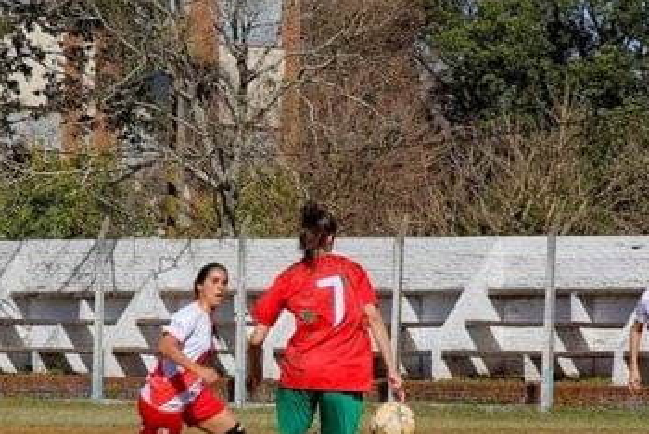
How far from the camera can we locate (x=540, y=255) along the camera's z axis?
116 ft

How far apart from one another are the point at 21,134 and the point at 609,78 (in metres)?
23.1

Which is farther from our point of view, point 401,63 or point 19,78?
point 401,63

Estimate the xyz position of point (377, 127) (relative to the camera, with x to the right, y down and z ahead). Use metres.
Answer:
(1.21, -2.06, 57.17)

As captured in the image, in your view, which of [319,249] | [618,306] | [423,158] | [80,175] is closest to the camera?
[319,249]

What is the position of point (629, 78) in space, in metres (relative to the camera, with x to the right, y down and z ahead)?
(8.15, -3.69, 66.59)

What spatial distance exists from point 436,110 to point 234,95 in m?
22.2

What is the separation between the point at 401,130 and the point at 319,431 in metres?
43.3

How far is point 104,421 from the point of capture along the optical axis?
30.2 m

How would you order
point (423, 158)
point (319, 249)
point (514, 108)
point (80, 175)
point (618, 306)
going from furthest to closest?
point (514, 108), point (423, 158), point (80, 175), point (618, 306), point (319, 249)

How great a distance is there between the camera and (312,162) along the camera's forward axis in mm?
51405

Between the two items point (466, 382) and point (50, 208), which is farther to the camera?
point (50, 208)

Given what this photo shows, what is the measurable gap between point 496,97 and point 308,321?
54.7 metres

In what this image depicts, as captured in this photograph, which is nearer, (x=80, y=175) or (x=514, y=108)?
(x=80, y=175)

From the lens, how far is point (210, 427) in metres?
15.7

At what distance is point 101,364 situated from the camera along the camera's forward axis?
36339mm

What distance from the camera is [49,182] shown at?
45.5 meters

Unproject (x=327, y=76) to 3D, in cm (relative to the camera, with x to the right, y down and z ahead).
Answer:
(6, -286, 5087)

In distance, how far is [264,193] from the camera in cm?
4655

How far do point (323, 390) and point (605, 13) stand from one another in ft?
185

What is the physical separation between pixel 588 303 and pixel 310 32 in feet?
39.6

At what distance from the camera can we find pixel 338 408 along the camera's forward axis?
1366cm

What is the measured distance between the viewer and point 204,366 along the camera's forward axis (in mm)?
15032
